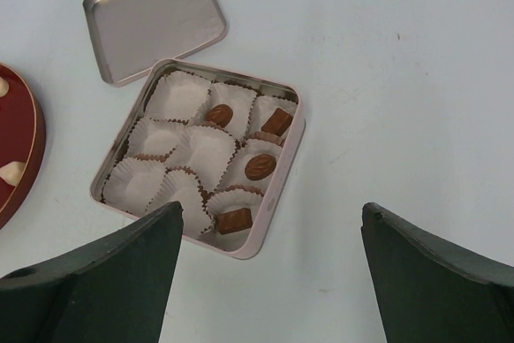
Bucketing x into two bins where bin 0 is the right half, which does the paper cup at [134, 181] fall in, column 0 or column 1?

column 1

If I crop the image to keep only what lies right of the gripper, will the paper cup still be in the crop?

no

